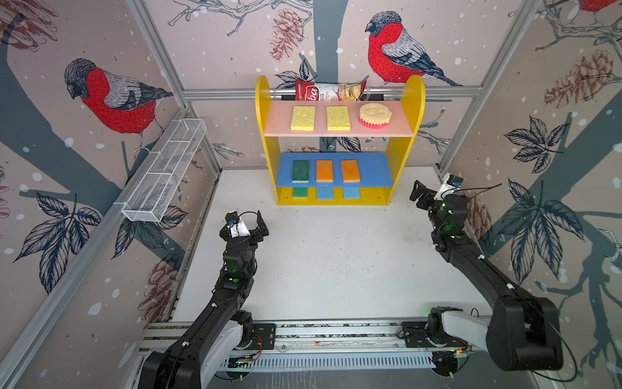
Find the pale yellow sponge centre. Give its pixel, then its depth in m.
(324, 167), 1.015 m
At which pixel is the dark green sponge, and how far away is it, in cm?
(300, 168), 100.5 cm
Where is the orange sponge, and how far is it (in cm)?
(351, 172), 99.8 cm
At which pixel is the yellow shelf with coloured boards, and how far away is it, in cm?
(320, 163), 102.5 cm
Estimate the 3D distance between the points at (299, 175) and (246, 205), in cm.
30.3
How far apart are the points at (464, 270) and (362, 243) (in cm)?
42.9
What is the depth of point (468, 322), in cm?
54.8
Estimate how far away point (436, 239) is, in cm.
64.3
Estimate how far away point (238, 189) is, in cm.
115.0
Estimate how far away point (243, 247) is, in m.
0.613
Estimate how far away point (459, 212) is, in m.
0.608
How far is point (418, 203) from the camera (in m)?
0.769
